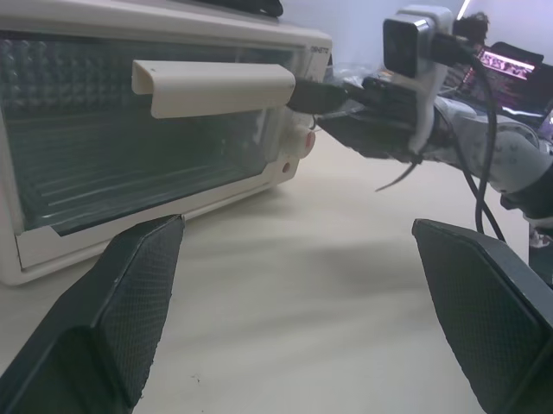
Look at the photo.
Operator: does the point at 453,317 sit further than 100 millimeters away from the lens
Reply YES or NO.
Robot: NO.
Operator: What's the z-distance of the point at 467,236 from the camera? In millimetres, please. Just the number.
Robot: 78
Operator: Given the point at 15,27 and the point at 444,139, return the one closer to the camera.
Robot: point at 15,27
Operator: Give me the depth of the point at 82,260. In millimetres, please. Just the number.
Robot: 244
